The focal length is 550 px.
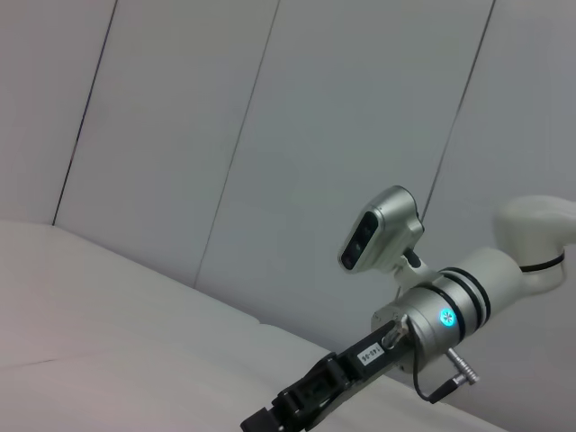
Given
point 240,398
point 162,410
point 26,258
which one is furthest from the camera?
point 26,258

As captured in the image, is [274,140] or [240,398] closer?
[240,398]

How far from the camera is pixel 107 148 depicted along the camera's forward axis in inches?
48.46

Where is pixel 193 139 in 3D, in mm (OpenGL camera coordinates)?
(-185, 167, -1143)

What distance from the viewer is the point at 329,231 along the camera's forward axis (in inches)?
39.48

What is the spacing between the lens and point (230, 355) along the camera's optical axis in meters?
0.761

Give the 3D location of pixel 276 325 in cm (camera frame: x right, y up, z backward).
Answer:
(-1.0, -19.9, -103.3)

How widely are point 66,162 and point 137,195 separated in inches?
7.85

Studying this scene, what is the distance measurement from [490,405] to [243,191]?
57.5cm

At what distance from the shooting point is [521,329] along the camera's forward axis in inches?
33.77

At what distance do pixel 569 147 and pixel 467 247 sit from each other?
21.5 centimetres

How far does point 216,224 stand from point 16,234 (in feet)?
1.261

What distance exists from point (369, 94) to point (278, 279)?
0.381 meters

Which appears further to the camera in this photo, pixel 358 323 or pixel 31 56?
pixel 31 56

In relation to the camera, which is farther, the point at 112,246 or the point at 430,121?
the point at 112,246

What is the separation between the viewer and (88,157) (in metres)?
1.249

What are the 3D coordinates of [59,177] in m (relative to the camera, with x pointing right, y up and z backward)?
(-0.501, 0.095, -1.248)

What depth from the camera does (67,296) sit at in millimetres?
802

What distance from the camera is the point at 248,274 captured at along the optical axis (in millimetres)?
1069

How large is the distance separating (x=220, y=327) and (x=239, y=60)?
54.3 cm

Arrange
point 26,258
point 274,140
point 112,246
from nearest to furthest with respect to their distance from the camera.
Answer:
point 26,258, point 274,140, point 112,246

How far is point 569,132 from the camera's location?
85.0 centimetres

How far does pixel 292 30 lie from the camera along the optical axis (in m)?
1.064
